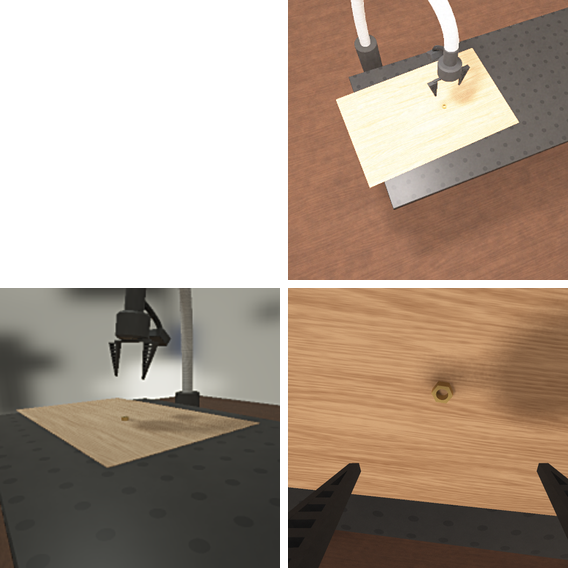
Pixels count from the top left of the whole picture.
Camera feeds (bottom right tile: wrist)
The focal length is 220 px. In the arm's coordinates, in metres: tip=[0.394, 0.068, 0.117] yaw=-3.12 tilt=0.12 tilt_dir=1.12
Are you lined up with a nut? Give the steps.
Nut: at (440, 396)
Going straight down, the gripper lands at: (455, 382)
Error right in the image: about -0.012 m
Error up in the image: about -0.013 m
Image right, in the arm's axes = (cos(yaw), sin(yaw)) = (cos(-3.12), sin(-3.12)) = (-1.000, -0.022)
Image up, in the arm's axes = (-sin(yaw), cos(yaw)) = (0.022, -1.000)
Move = error right * image right + error up * image up = -0.012 * (-1.000, -0.022) + (-0.013) * (0.022, -1.000) = (0.012, 0.013) m
Target = tip + move = (0.394, 0.068) + (0.012, 0.013) = (0.406, 0.081) m
Distance to move = sqrt(0.012^2 + 0.013^2) = 0.018 m
Lined up (within 0.02 m)? 0.018 < 0.02, so yes
